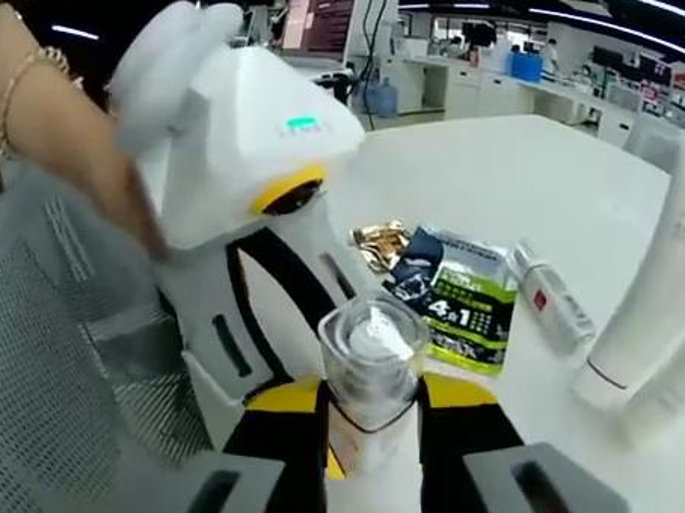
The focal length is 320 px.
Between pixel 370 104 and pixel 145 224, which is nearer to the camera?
pixel 145 224

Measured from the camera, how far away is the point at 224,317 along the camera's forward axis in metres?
0.12

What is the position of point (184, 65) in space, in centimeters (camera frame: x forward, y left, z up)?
(6.8, 4.5, 5.1)

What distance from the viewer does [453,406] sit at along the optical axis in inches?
3.24

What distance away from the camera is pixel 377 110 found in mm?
3312

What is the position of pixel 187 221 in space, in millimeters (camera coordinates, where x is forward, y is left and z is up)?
(88, 47, 10)

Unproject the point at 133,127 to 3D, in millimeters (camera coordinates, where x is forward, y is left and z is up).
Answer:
(73, 63, 36)

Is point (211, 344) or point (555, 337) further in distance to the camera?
point (555, 337)

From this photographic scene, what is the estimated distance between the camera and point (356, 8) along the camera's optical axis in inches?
18.43

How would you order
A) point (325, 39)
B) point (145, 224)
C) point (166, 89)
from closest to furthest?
point (166, 89)
point (145, 224)
point (325, 39)

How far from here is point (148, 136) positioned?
77mm

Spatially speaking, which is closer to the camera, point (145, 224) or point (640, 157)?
point (145, 224)

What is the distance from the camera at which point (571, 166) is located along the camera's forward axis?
0.51 metres

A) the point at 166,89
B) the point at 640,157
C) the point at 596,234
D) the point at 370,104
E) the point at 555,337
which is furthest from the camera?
the point at 370,104

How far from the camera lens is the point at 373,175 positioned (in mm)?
463

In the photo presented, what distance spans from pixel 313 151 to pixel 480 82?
2.95m

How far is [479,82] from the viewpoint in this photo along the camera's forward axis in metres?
2.32

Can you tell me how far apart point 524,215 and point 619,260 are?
14.5 centimetres

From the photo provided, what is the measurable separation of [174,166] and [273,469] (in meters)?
0.09

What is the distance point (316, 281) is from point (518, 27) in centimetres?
654.1

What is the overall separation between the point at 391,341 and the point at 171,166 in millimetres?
84

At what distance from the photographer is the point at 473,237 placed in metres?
0.33

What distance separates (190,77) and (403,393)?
0.11 meters
